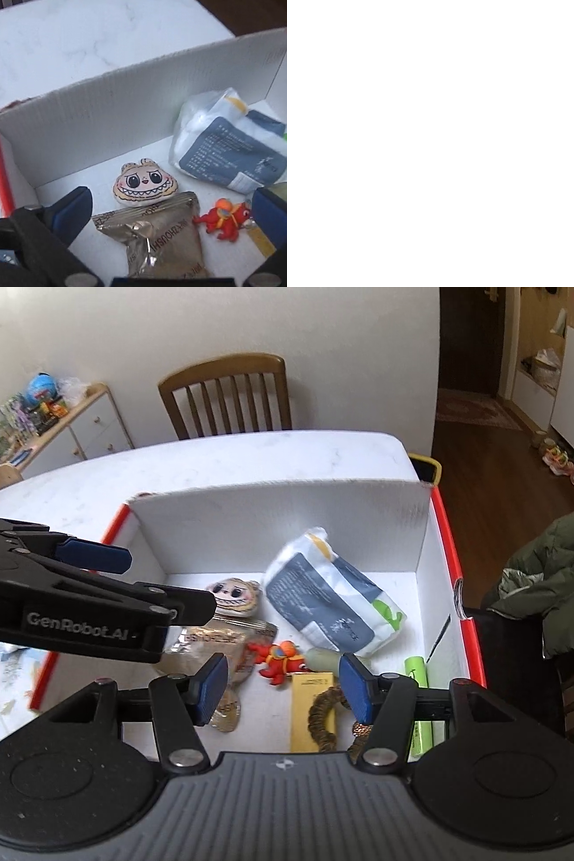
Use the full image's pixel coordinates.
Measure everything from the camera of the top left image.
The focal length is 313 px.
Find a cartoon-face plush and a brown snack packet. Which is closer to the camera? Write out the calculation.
Cartoon-face plush: at (145, 183), depth ≈ 25.0 cm
Brown snack packet: at (156, 240), depth ≈ 21.4 cm
Comparison: 21.4 < 25.0
Answer: brown snack packet
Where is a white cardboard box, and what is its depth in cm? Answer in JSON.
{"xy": [138, 102], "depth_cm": 25.8}
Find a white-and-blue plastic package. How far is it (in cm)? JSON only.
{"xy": [230, 143], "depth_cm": 26.1}
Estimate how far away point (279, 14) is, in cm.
183.2
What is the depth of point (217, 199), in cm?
28.6
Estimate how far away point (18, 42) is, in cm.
38.8
